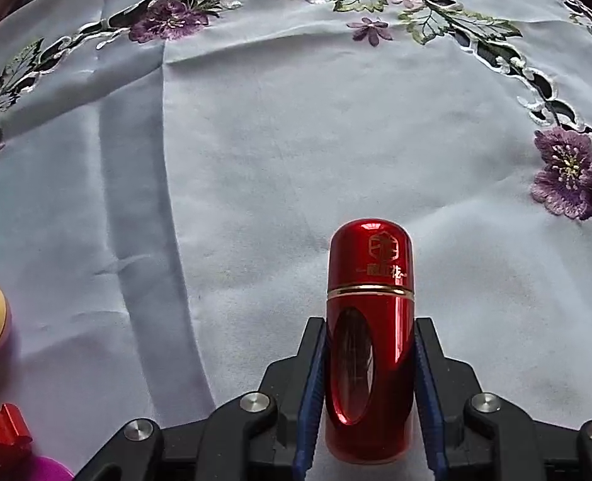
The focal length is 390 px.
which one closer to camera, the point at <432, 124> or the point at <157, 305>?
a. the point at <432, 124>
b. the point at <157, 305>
b
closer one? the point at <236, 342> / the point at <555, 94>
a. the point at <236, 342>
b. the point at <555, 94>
a
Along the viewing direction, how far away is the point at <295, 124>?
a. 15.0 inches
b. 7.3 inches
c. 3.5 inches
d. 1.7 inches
b
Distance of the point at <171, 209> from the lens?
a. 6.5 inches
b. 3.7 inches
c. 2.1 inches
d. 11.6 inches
a
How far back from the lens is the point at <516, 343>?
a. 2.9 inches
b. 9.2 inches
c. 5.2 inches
c
